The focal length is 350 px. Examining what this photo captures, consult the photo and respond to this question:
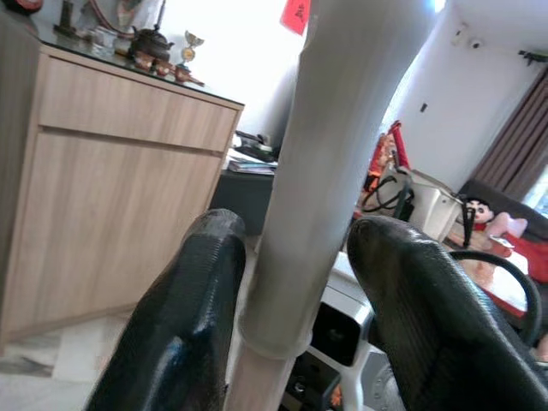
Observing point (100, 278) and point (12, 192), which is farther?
point (100, 278)

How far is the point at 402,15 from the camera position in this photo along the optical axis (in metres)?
0.062

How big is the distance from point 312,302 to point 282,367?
0.026 meters

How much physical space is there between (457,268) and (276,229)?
0.145 ft

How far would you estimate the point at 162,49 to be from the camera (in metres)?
0.986

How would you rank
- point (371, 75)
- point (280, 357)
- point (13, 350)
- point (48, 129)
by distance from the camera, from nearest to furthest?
1. point (371, 75)
2. point (280, 357)
3. point (48, 129)
4. point (13, 350)

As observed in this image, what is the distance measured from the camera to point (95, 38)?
914mm

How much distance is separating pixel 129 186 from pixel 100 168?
0.097 metres

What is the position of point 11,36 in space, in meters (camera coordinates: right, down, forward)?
(-0.653, -0.424, 0.832)

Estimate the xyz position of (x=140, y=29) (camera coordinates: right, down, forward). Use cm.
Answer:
(-43.3, -56.8, 107.0)

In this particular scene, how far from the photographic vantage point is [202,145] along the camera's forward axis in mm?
1103

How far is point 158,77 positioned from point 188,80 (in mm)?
216

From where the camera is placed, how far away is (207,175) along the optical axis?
3.872ft

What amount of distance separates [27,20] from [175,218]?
0.680 m

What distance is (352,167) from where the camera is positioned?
80 millimetres

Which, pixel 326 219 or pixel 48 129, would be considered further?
pixel 48 129

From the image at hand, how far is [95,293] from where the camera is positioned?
110.2 centimetres

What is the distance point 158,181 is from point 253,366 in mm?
1020

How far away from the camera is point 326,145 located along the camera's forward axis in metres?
0.078

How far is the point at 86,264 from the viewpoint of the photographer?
3.370 feet

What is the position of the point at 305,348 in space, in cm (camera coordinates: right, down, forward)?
(0.9, 4.5, 10.9)

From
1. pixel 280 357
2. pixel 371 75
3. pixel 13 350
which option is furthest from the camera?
pixel 13 350

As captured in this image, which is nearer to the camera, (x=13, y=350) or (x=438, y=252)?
(x=438, y=252)
